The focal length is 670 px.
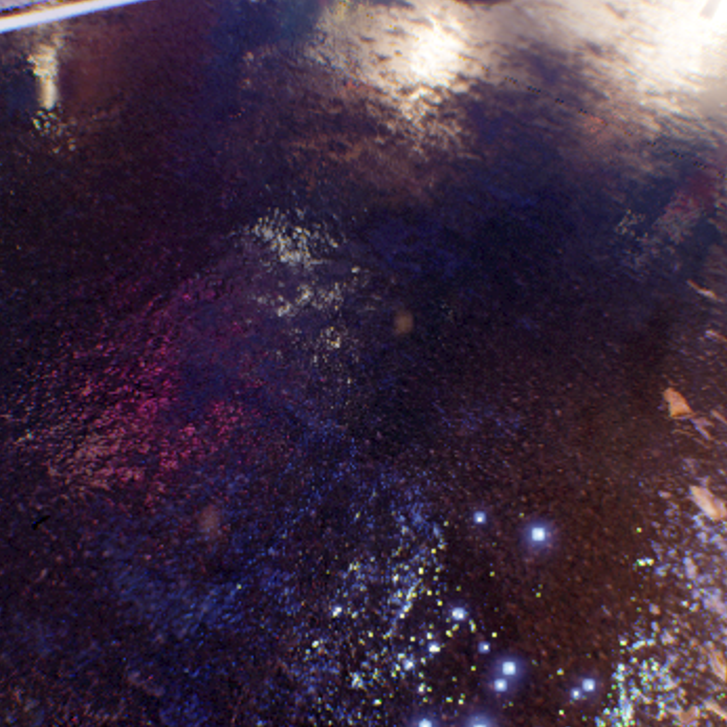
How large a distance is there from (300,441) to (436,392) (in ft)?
2.28

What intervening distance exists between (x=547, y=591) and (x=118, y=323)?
1.89 m

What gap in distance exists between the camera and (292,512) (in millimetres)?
2222

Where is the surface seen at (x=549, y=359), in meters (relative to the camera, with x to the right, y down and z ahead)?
(0.88, -0.01, 3.27)

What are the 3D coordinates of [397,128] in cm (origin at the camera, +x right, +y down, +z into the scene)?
(21, -157, 469)

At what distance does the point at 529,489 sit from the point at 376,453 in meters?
0.62

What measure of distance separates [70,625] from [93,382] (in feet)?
3.03

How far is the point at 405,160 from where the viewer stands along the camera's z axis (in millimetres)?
4385

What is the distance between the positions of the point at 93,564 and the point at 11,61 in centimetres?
334

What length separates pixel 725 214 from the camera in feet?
17.0

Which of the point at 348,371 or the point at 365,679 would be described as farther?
the point at 348,371

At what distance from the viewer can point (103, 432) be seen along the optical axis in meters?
2.23

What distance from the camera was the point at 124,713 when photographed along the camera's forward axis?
5.34 ft

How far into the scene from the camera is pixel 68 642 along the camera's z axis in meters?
1.71

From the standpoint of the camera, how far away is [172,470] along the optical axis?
2.20 metres

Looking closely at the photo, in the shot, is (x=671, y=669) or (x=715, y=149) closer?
(x=671, y=669)

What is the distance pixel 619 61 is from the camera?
7.41m

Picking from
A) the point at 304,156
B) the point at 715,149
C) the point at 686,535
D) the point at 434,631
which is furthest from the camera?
the point at 715,149

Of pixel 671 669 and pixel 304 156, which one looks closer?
pixel 671 669

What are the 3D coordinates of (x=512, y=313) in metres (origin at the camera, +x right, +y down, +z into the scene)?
(0.74, -0.24, 3.46)

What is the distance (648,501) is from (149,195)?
2668mm

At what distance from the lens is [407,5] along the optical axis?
6.86m

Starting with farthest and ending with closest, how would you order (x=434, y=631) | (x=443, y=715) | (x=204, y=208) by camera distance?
(x=204, y=208) > (x=434, y=631) > (x=443, y=715)
